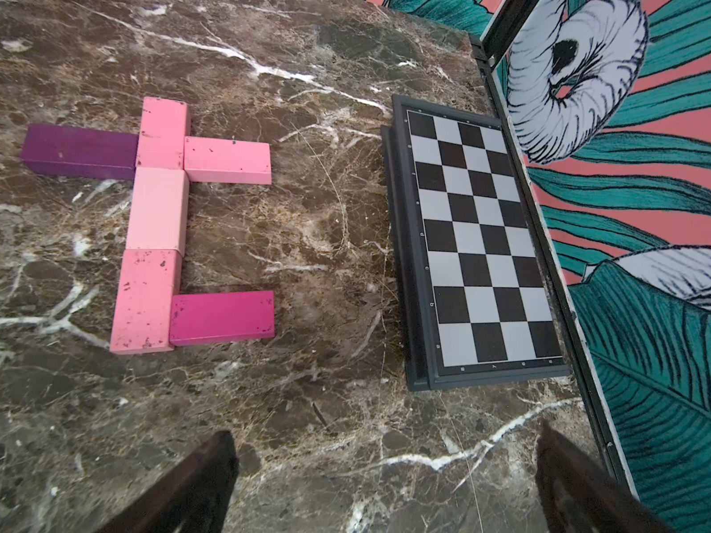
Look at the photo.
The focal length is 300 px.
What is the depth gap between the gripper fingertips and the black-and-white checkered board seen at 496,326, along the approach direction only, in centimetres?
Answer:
I'd say 13.2 cm.
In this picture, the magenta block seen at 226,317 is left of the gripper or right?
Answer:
Confirmed: left.
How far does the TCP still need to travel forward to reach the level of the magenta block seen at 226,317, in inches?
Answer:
4.0 in forward.
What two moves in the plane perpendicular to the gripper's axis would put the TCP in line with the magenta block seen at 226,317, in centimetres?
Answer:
Shift 10.5 cm left and 2.4 cm down.
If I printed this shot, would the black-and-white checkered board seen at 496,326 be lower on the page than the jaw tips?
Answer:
No.
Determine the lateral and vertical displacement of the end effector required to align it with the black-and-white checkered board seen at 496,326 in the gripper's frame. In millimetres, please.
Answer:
Go 87 mm right and 53 mm down.
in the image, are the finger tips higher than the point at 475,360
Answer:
No.
